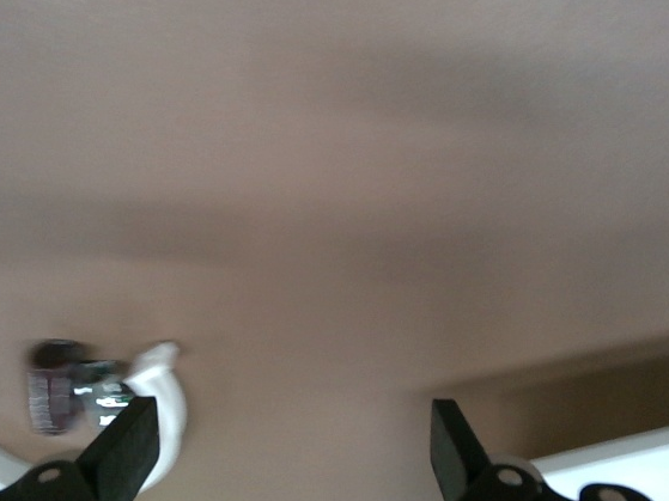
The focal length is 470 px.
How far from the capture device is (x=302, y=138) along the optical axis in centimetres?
26.4

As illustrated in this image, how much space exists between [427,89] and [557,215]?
0.405 feet

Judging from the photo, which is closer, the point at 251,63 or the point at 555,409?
the point at 251,63

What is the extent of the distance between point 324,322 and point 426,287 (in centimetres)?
7.4

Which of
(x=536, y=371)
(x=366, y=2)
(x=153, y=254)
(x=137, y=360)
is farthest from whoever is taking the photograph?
(x=536, y=371)

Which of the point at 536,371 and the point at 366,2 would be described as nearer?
the point at 366,2

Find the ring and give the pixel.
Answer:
(164,393)

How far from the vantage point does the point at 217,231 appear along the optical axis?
28.4cm

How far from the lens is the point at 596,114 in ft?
0.906

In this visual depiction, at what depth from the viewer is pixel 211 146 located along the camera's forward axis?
260 mm

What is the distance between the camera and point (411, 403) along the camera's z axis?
0.367 meters

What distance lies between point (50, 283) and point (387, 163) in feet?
0.732

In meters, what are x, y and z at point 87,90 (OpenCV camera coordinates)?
(-0.130, -0.085, 0.239)

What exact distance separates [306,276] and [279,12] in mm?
156

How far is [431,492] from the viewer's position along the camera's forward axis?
0.421 meters

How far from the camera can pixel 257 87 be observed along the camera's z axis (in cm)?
24.8

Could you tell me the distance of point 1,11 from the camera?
220 mm

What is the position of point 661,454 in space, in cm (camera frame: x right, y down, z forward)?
(21.5, 13.5, 31.0)
